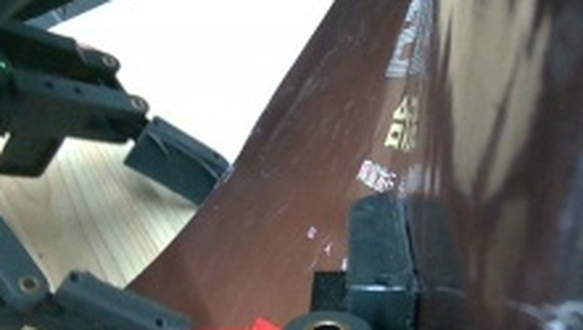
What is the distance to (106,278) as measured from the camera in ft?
0.786

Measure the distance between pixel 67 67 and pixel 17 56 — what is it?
0.055 feet

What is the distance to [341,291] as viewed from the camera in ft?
0.306

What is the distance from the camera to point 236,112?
0.290 m

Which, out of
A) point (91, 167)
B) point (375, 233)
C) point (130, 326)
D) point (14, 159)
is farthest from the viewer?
point (91, 167)

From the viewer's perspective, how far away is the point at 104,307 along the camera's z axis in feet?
0.541

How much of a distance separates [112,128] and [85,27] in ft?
0.561

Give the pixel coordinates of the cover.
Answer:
[489,149]

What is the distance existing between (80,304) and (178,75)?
17.8 cm

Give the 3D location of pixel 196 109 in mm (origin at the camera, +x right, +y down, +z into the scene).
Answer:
(-46, -27, 297)

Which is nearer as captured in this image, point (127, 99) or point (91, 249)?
point (127, 99)

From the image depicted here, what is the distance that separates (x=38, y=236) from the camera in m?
0.264

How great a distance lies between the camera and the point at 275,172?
195 millimetres

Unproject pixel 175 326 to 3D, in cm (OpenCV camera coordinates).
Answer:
(-3.5, 4.9, 17.6)

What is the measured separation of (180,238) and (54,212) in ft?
0.238

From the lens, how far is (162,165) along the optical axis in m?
0.236

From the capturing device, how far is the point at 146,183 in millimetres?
271

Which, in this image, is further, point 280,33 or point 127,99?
point 280,33
